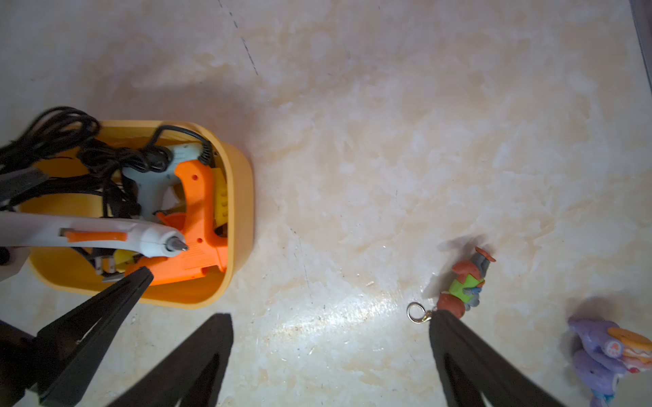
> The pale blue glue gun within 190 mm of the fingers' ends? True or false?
False
